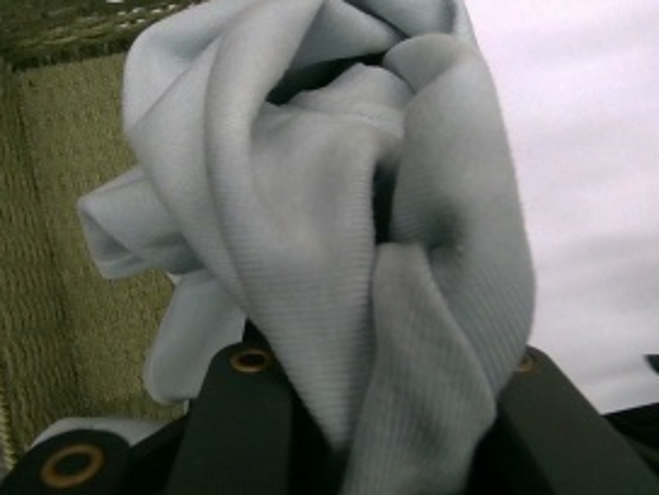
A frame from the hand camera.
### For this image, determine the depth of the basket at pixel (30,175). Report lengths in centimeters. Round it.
41

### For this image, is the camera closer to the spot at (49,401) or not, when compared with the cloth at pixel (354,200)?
no

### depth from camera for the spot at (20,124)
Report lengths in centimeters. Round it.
41

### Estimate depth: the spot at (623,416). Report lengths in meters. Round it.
0.46

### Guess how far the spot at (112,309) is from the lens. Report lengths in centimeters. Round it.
42

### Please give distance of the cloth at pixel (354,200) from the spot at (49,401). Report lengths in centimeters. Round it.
38

